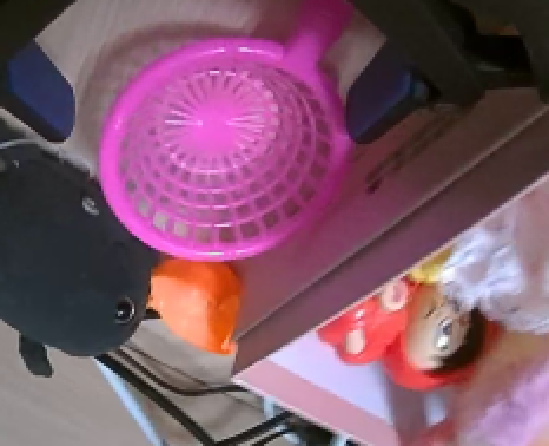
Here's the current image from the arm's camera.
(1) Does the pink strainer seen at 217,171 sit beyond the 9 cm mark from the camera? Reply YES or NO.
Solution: YES
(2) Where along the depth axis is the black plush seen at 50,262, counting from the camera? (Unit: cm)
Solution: 18.3 cm
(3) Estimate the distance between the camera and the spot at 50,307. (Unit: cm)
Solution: 18.7 cm
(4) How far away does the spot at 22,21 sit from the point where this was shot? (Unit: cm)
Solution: 6.3 cm
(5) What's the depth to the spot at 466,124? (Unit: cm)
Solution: 13.6 cm
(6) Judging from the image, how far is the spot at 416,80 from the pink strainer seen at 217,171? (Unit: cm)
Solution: 6.8 cm
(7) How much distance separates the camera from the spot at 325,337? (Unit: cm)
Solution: 19.8 cm
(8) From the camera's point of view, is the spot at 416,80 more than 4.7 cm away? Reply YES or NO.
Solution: YES
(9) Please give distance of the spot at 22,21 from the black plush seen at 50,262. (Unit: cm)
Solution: 13.7 cm
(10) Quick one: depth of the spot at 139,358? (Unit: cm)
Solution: 31.1 cm
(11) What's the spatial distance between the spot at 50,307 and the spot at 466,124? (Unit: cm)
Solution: 16.1 cm
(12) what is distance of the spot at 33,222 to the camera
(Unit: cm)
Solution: 18.1 cm
